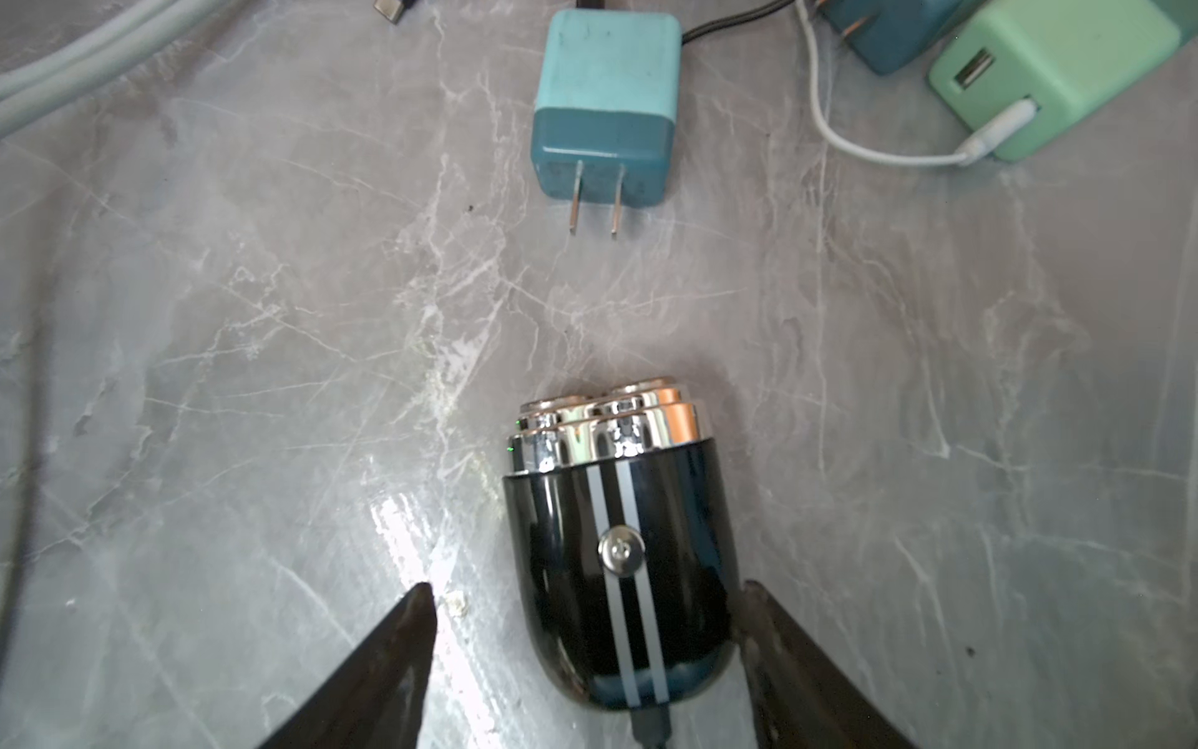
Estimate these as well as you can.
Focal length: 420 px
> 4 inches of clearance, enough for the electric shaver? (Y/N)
Y
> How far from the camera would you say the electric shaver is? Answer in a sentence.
I'd say 3.8 inches.
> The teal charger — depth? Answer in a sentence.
It's roughly 4.7 inches from the lens.
